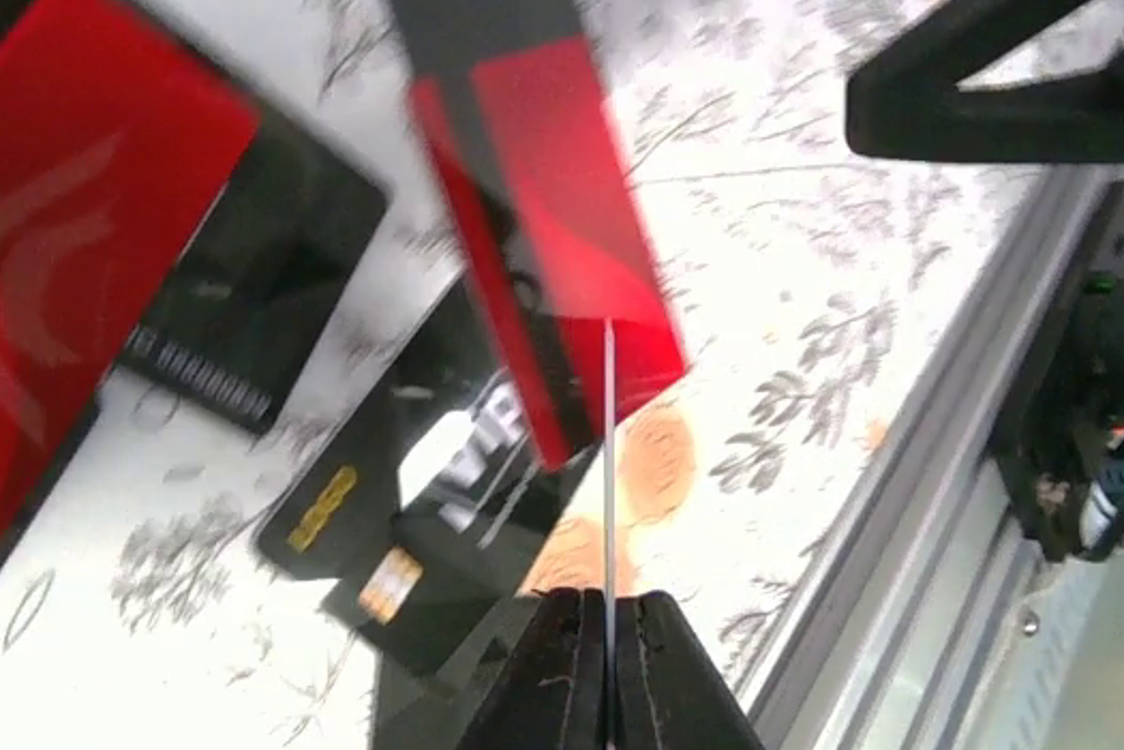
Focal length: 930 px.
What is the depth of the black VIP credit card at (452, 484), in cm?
18.1
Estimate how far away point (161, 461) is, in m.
0.146
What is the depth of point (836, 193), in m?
0.289
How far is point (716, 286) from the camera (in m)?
0.245
